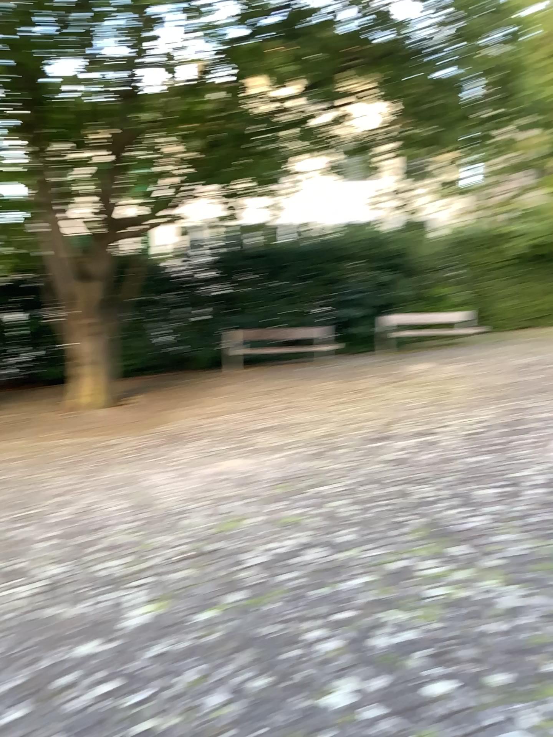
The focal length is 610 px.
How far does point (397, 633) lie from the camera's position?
2330 millimetres

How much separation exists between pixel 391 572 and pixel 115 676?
1297 millimetres

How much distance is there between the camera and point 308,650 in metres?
2.28

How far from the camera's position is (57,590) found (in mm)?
2963

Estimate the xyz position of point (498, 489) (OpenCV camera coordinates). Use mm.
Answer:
(1400, 810, 3834)

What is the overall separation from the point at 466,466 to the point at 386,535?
4.34 feet

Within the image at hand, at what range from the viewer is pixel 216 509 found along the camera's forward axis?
13.0ft

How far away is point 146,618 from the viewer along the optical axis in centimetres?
262

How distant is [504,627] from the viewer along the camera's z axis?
2.31 m

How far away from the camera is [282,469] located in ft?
15.7

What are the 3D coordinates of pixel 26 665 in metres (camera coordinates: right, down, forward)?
(-0.96, 1.17, 2.35)

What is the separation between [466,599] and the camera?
8.36ft

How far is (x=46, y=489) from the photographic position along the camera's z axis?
4738mm

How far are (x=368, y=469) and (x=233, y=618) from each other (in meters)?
2.20

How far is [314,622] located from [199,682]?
21.4 inches

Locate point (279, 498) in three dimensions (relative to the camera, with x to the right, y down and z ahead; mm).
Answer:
(27, 922, 4090)
